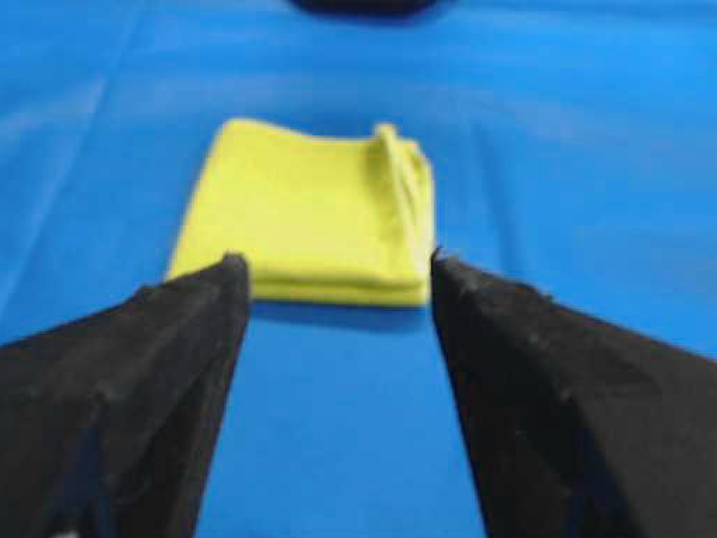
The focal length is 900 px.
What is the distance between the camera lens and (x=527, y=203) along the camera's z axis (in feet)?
1.895

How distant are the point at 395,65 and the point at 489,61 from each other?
0.254 ft

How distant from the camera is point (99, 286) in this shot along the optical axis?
1.624 feet

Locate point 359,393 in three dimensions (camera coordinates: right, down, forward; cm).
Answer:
(0.1, 6.2, 45.0)

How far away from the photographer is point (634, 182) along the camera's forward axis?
602 millimetres

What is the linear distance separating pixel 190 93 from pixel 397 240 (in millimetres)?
242

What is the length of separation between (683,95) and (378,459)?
428 millimetres

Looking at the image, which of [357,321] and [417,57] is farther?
[417,57]

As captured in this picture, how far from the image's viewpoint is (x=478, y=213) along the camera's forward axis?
0.567m

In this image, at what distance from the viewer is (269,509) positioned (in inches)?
15.64

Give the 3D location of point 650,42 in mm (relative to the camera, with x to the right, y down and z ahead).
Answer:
(245, -190, 757)

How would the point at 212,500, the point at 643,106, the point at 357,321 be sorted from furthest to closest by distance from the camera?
the point at 643,106 → the point at 357,321 → the point at 212,500

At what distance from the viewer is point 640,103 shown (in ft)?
2.237

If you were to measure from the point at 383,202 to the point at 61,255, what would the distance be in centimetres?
19.1

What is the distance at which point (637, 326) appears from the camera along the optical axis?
0.497m

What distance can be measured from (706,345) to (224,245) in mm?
267

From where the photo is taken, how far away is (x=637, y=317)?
0.502 m

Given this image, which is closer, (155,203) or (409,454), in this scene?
(409,454)

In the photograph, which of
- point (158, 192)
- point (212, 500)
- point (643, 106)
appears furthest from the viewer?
point (643, 106)

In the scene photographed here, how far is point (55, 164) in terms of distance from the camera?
0.580 m

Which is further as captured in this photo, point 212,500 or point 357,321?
point 357,321

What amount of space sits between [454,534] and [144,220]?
0.884ft

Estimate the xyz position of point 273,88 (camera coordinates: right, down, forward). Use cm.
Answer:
(-6.4, -13.7, 67.1)
